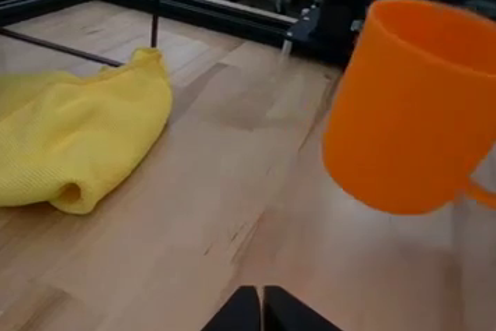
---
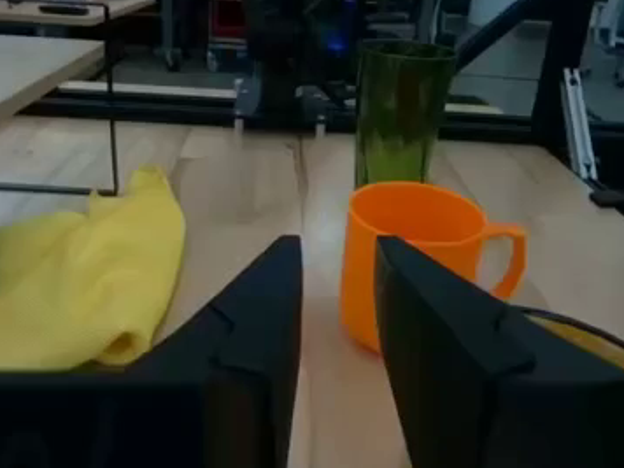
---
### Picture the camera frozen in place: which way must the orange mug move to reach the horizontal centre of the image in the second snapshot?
left

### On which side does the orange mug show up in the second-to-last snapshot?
right

